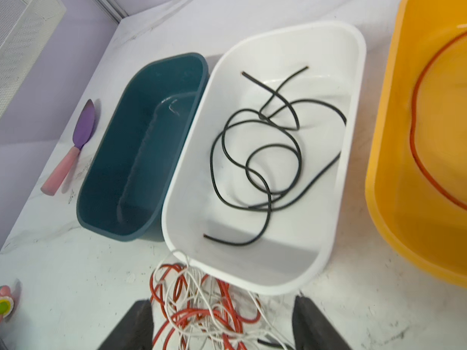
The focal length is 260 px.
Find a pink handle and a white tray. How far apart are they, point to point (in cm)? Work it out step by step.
Pink handle: pixel (50, 187), depth ≈ 47.9 cm
White tray: pixel (270, 266), depth ≈ 24.2 cm
Gap across the image ≈ 36.8 cm
Depth gap = 47.9 - 24.2 = 23.7 cm
Distance = √(gap across the image² + depth gap²) = √(36.8² + 23.7²) = 43.8 cm
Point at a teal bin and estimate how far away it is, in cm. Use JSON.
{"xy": [123, 189], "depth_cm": 39.9}
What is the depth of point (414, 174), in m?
0.215
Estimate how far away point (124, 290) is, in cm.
33.1
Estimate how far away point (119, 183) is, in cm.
39.4
